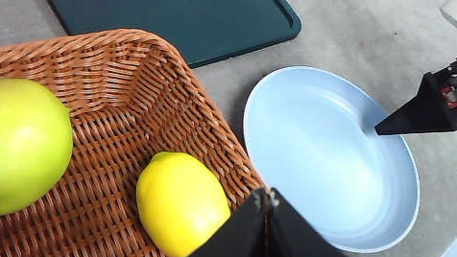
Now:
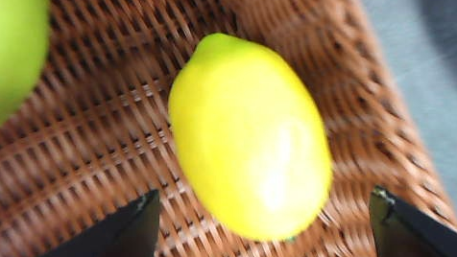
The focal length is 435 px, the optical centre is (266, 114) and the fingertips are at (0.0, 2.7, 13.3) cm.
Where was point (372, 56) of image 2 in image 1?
[243, 155]
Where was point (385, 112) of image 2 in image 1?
[255, 182]
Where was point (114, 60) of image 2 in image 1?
[95, 180]
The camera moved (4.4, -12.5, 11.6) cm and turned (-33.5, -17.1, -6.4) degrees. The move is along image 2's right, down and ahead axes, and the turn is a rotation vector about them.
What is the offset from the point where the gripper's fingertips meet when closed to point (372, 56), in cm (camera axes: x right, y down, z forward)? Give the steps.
In image 1: (243, 155)
Lens distortion: small
Corrected for the turn = (243, 155) rotated by (33.5, 17.1, 6.4) degrees = (396, -118)
Disparity in y = -118 - 56 = -174 px
Pixels from centre = -118 - 114 = -232 px
Depth = (focal length * move down - pixels from centre * move ahead) / disparity = (435 * (-12.5) - (-232) * 11.6) / (-174) = (-5437.5 - (-2691.2)) / (-174) = -2746.3 / (-174) = 15.8 cm
Right of the camera = (x - centre x) * depth / focal length = (372 - 266) * 15.8 / 435 = 3.9 cm
Down from the camera = (y - centre y) * depth / focal length = (56 - 114) * 15.8 / 435 = -2.1 cm
From the fingertips = (right, down, depth) - fingertips = (3.9, -2.1, 15.8) - (0.0, 2.7, 13.3) = (3.9, -4.8, 2.5) cm
Between the fingers? no
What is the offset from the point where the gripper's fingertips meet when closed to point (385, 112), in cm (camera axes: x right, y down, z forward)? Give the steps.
In image 1: (255, 182)
Lens distortion: small
Corrected for the turn = (255, 182) rotated by (33.5, 17.1, 6.4) degrees = (404, -83)
Disparity in y = -83 - 112 = -195 px
Pixels from centre = -83 - 114 = -197 px
Depth = (focal length * move down - pixels from centre * move ahead) / disparity = (435 * (-12.5) - (-197) * 11.6) / (-195) = (-5437.5 - (-2285.2)) / (-195) = -3152.3 / (-195) = 16.2 cm
Right of the camera = (x - centre x) * depth / focal length = (385 - 266) * 16.2 / 435 = 4.4 cm
Down from the camera = (y - centre y) * depth / focal length = (112 - 114) * 16.2 / 435 = -0.1 cm
From the fingertips = (right, down, depth) - fingertips = (4.4, -0.1, 16.2) - (0.0, 2.7, 13.3) = (4.4, -2.8, 2.9) cm
Between the fingers? no
